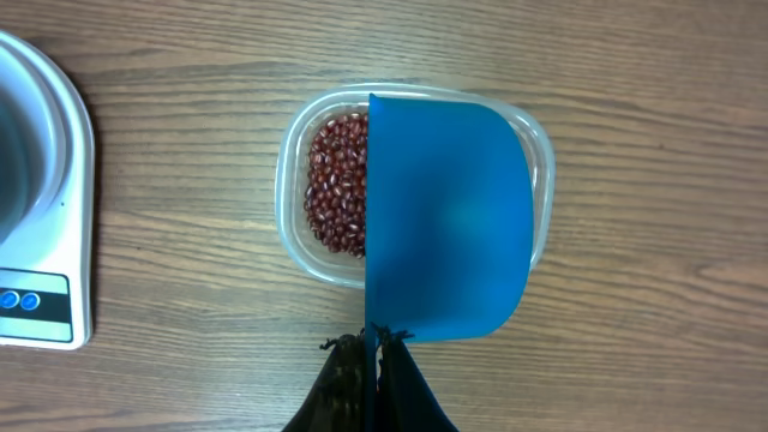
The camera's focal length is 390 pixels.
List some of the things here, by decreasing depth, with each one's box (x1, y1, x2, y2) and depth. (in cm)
1. white kitchen scale: [0, 31, 95, 349]; 27.2 cm
2. clear plastic bowl: [0, 31, 66, 223]; 24.1 cm
3. clear plastic container: [275, 83, 556, 288]; 22.7 cm

